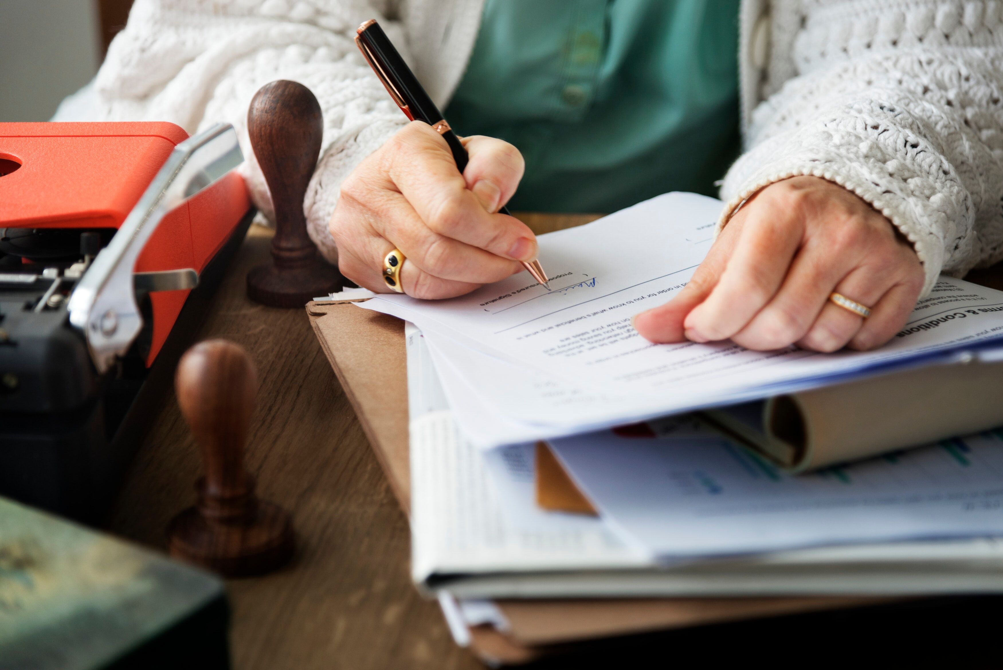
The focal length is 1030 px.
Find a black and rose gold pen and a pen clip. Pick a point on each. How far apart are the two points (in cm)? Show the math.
Black and rose gold pen: at (417, 101), depth ~ 43.9 cm
Pen clip: at (383, 77), depth ~ 44.5 cm
Difference in the image plane ~ 1.9 cm
Depth difference = 44.5 - 43.9 = 0.6 cm
Straight-line distance = sqrt(difference in the image plane**2 + depth difference**2) = sqrt(1.9**2 + 0.6**2) = 2.0 cm
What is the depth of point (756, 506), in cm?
29.2
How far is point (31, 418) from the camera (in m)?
0.300
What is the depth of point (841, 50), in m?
0.543
